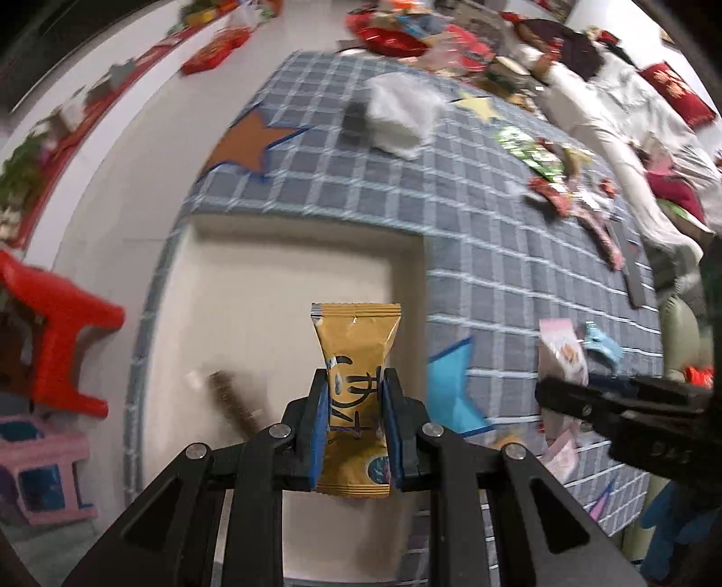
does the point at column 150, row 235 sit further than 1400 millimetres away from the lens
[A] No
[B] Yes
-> A
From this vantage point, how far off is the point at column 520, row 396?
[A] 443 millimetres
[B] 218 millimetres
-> B
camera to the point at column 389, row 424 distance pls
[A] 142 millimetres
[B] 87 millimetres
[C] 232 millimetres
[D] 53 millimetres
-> B
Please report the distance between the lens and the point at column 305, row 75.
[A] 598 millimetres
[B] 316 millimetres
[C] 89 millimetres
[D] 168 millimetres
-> B
